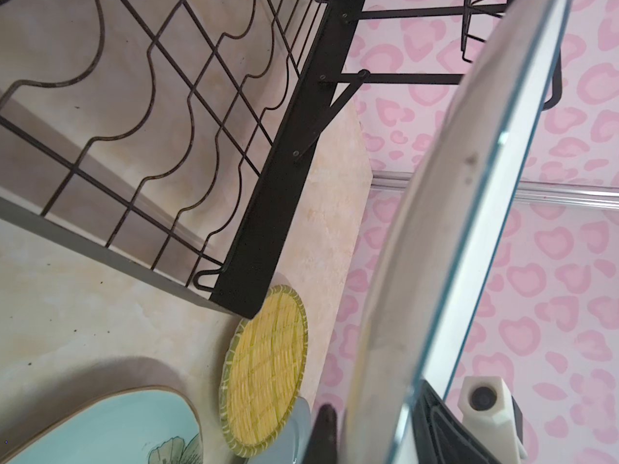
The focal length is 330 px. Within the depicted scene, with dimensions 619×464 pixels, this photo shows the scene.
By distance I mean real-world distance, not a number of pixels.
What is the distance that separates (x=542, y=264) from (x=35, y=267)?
768 mm

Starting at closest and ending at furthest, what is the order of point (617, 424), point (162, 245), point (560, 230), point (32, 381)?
point (32, 381)
point (162, 245)
point (617, 424)
point (560, 230)

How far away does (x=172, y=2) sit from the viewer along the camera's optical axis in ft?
0.78

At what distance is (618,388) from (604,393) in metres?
0.02

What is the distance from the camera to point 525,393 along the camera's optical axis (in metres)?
0.55

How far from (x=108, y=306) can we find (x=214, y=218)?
4.22 inches

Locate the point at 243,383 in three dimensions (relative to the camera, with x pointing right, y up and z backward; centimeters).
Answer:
(-7.0, -15.5, -36.3)

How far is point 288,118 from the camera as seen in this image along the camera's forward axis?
0.35 metres

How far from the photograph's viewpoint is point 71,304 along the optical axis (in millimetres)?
210

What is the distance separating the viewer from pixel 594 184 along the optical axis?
619 mm

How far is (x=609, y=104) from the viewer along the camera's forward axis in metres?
0.48

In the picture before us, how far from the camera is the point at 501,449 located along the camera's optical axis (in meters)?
0.21

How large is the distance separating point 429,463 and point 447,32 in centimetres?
52.9

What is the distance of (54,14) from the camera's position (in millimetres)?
184

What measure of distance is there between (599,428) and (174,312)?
0.68 m

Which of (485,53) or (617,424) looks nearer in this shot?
(485,53)

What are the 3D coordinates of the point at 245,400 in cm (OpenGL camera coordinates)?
(-6.9, -17.5, -36.9)

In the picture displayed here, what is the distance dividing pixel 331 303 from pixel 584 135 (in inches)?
21.33

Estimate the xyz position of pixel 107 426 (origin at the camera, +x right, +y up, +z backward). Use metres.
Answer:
(-0.130, -0.118, -0.224)

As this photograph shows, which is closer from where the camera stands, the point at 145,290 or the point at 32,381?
the point at 32,381

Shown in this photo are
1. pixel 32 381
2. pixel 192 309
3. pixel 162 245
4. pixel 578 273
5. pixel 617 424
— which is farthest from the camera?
pixel 578 273

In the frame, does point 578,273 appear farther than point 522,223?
No

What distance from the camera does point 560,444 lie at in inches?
19.87
